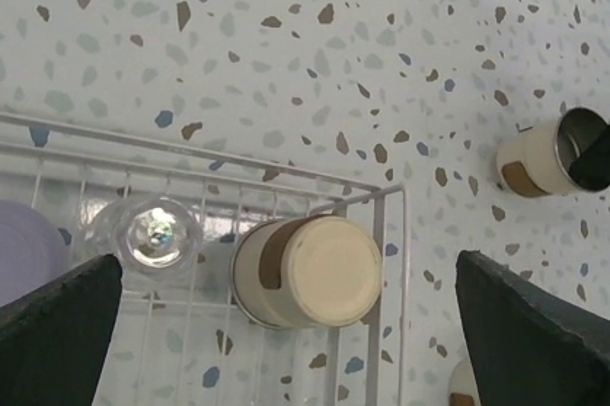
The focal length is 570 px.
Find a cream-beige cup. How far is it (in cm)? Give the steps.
Position in the image: (309, 271)
Opposite edges: (305, 219), (309, 327)
Span in the image = sqrt((309 - 305)^2 + (327 - 219)^2) = 108 px
Actual span ≈ 6.1 cm
Depth = focal length * actual span / span in the image = 570 * 6.1 / 108 = 32.2 cm
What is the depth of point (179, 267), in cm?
30.8
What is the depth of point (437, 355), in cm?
50.6
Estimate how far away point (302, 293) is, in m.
0.317
